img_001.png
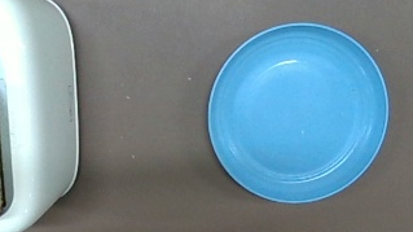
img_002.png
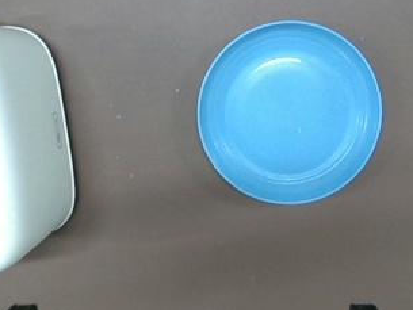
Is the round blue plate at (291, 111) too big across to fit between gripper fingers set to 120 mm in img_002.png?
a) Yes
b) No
a)
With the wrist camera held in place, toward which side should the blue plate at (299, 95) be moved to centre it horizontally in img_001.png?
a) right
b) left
b)
